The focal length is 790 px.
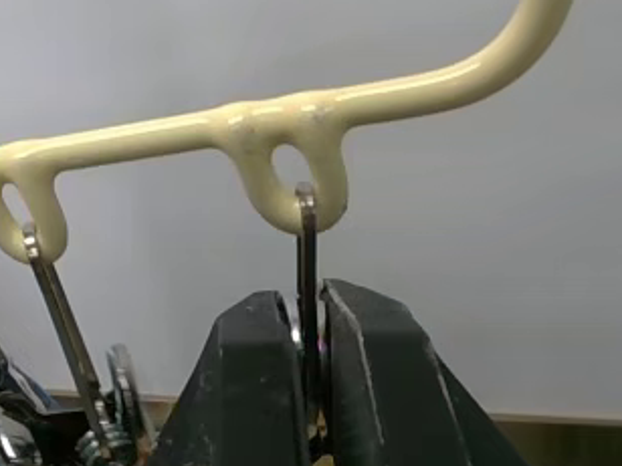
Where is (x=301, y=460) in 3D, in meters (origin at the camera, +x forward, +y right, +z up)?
(0.069, -0.001, -0.020)

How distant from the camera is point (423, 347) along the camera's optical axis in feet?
0.270

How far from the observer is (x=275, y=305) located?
9.3 centimetres

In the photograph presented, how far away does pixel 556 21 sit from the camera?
0.104 m

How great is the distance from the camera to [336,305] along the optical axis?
93mm

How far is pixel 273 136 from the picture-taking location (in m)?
0.110

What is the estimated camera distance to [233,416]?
72 mm

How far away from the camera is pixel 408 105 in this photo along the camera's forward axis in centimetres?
11.0

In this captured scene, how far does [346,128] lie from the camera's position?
4.34 inches

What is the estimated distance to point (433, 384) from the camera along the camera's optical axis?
7.7 cm
